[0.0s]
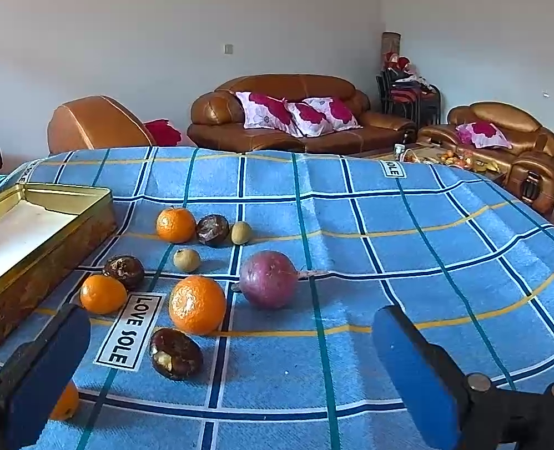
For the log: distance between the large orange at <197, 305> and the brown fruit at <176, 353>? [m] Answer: 0.04 metres
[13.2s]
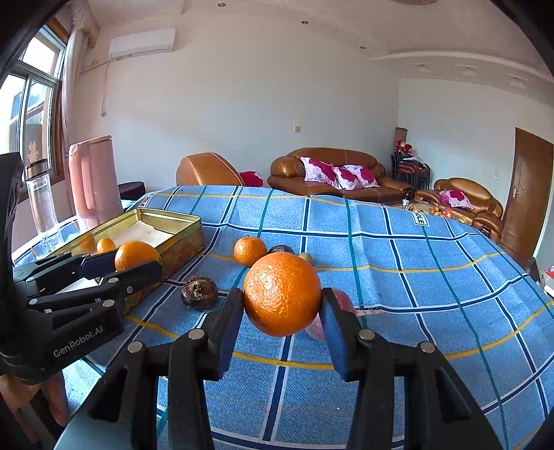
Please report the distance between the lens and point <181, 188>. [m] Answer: 0.46 metres
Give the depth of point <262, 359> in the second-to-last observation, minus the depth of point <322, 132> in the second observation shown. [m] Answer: -2.63 metres
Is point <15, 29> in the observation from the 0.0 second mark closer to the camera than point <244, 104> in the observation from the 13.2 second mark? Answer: yes
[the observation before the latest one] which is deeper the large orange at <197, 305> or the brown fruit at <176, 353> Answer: the large orange
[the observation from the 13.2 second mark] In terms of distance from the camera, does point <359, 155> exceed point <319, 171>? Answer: yes
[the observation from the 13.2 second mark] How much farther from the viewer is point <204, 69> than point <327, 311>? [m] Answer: 1.71 metres
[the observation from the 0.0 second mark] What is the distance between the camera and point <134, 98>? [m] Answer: 2.41 metres
